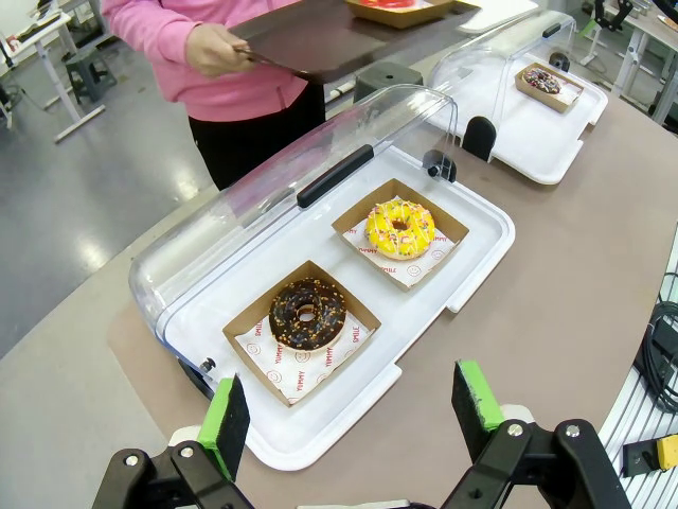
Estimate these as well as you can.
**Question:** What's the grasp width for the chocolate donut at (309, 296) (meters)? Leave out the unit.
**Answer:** 0.092

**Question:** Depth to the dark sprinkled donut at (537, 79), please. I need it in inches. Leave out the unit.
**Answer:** 27.9

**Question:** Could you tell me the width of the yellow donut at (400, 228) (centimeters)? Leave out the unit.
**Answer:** 9.3

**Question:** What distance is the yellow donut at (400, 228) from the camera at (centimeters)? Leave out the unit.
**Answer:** 51.9

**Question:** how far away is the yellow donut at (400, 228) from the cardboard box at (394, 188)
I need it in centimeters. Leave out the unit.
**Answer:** 7.7

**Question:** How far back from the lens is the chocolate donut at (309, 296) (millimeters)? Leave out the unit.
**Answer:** 463

